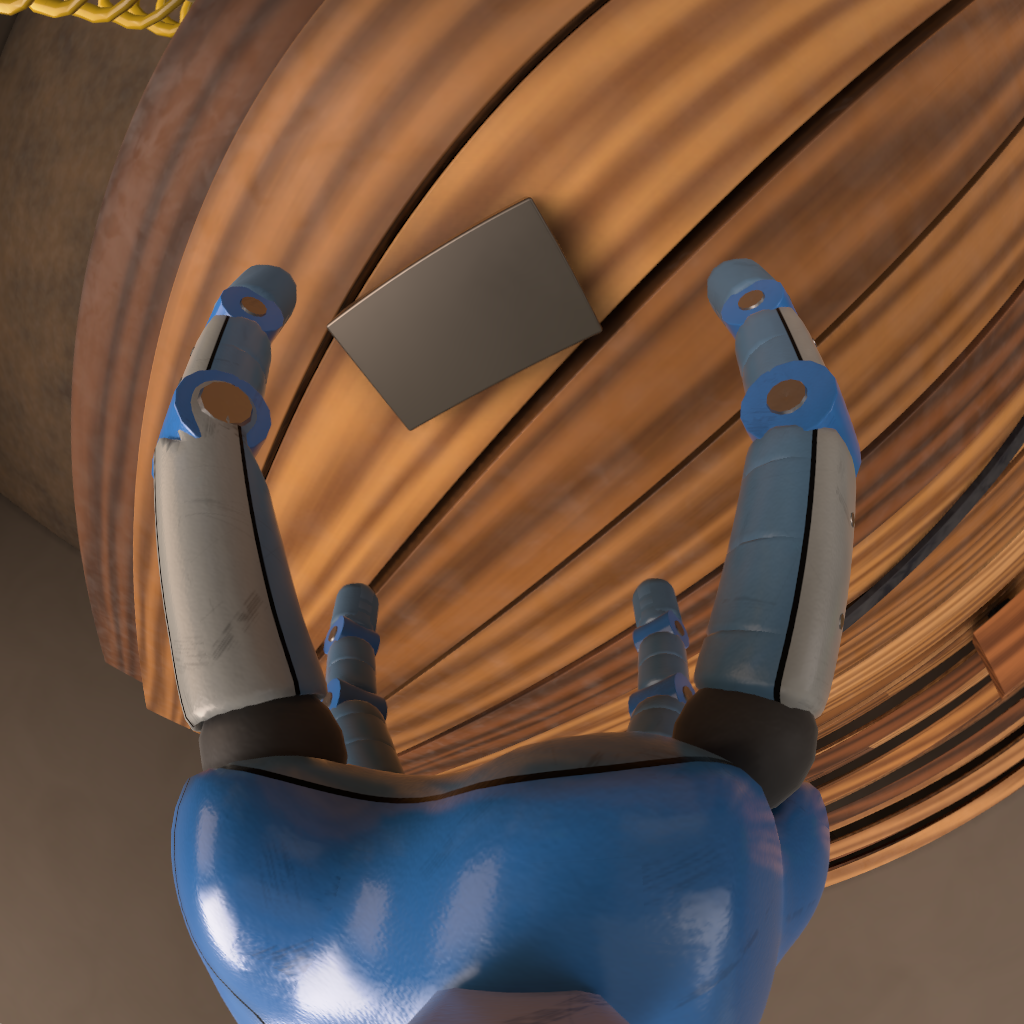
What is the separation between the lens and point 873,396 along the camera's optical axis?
300 mm

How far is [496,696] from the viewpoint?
619 millimetres

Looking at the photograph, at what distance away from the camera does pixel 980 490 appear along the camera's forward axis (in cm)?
35.5

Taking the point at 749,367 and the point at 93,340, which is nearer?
the point at 749,367

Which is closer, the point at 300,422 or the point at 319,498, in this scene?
the point at 300,422

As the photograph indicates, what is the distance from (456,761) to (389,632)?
0.507 m

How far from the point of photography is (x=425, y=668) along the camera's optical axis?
57.2 centimetres

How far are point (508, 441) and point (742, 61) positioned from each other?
326 mm

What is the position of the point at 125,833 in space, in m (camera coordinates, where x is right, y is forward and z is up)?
(-1.594, 0.991, -1.326)

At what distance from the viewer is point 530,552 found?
0.408 meters

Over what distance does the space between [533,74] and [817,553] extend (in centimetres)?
28.0

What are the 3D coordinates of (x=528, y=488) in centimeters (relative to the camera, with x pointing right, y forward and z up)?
(1.3, 35.9, 1.9)

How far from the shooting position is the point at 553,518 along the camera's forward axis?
0.381m

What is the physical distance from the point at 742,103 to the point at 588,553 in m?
0.391

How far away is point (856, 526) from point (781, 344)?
0.481 meters

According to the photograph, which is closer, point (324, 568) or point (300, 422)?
point (300, 422)

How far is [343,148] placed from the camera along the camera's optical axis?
18.7 cm

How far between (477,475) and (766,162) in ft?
1.082

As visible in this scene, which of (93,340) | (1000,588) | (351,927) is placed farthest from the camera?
(1000,588)

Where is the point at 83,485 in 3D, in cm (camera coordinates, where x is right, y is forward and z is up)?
(-59.9, 41.9, 3.7)

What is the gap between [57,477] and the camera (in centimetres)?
123.5

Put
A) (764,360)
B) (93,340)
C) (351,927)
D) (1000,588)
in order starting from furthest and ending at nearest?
(1000,588), (93,340), (764,360), (351,927)

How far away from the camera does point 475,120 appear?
0.614 feet
